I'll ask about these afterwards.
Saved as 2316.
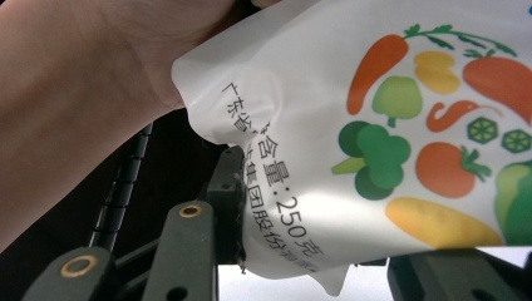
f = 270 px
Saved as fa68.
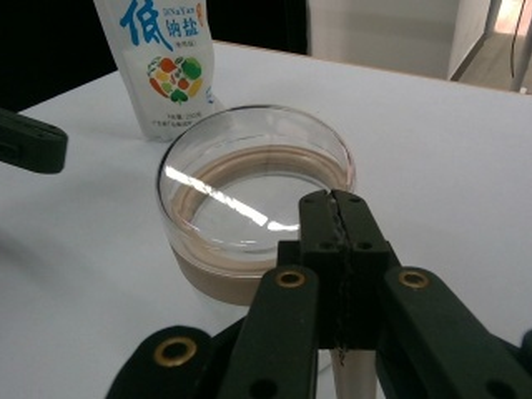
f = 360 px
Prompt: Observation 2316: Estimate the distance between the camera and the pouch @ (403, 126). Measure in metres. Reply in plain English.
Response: The camera is separated from the pouch @ (403, 126) by 0.061 meters.

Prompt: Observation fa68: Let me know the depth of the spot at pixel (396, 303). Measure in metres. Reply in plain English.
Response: In camera coordinates, the spot at pixel (396, 303) has a depth of 0.063 meters.

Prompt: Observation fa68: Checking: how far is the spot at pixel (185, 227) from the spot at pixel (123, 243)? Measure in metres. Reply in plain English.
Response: Measured in 3D, the distance from the spot at pixel (185, 227) to the spot at pixel (123, 243) is 0.169 meters.

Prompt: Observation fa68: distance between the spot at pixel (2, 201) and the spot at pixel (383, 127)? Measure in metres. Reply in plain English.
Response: The estimated distance from the spot at pixel (383, 127) to the spot at pixel (2, 201) is 0.360 meters.

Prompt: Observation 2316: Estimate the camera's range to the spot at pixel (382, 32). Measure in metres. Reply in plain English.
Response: The spot at pixel (382, 32) is at a depth of 0.063 meters.

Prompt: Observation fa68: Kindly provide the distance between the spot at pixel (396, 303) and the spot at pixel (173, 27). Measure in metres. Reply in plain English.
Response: Going straight from the spot at pixel (396, 303) to the spot at pixel (173, 27) covers 0.323 meters.

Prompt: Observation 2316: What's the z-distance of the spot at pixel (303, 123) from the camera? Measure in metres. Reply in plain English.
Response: Seen from the camera, the spot at pixel (303, 123) lies at a depth of 0.067 meters.

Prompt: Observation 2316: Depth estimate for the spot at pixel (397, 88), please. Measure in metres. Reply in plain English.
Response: The spot at pixel (397, 88) appears at a camera distance of 0.061 meters.

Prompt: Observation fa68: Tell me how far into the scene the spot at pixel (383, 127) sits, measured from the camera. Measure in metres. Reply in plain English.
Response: In camera coordinates, the spot at pixel (383, 127) has a depth of 0.352 meters.

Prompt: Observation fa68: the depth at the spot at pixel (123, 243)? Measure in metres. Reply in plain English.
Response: The spot at pixel (123, 243) lies at roughly 0.282 meters from the camera.

